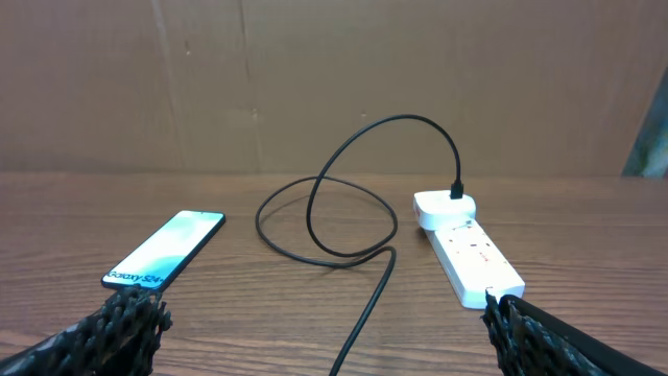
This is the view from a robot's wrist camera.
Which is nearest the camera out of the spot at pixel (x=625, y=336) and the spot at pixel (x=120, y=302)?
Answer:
the spot at pixel (x=120, y=302)
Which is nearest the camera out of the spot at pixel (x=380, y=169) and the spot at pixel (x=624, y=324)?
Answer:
the spot at pixel (x=624, y=324)
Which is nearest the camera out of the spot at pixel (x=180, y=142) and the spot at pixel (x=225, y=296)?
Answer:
the spot at pixel (x=225, y=296)
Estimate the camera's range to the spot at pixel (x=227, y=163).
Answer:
roughly 25.5 inches
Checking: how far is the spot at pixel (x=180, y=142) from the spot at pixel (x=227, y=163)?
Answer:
roughly 3.7 inches
